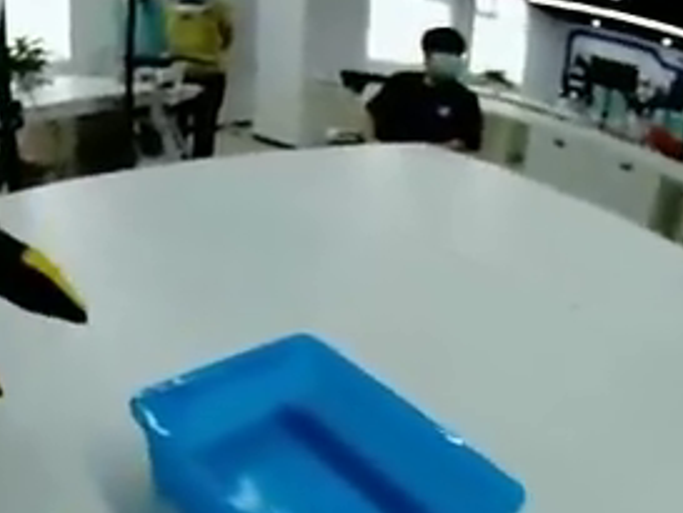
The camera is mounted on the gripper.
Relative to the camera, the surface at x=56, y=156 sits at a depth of 2690 mm.
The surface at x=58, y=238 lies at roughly 552 mm from the camera.
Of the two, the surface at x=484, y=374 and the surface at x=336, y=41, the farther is the surface at x=336, y=41.
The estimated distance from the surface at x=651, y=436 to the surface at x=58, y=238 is 632 mm.
